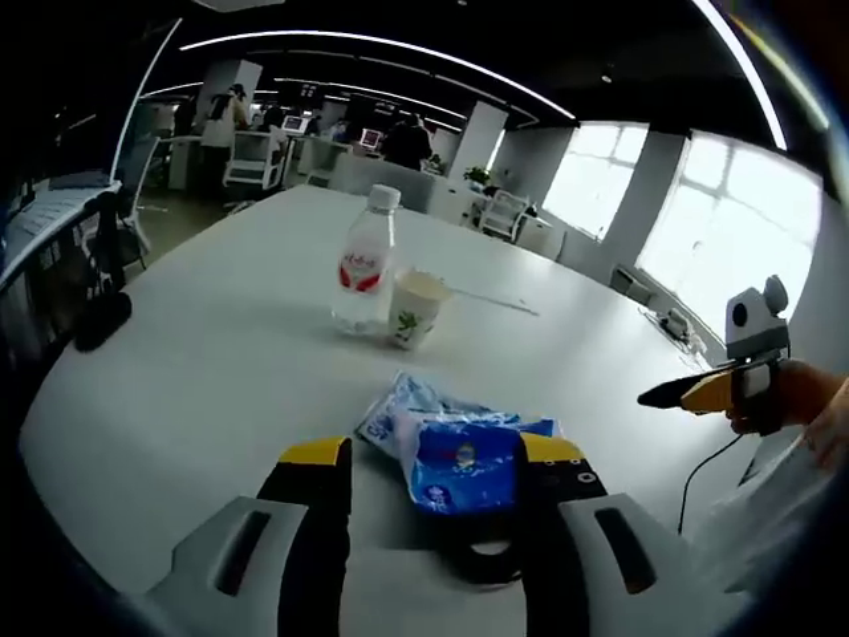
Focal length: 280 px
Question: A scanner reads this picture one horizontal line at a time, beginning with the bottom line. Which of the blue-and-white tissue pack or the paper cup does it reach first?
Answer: The blue-and-white tissue pack

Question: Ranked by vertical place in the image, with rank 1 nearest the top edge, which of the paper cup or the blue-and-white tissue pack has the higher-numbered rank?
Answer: The blue-and-white tissue pack

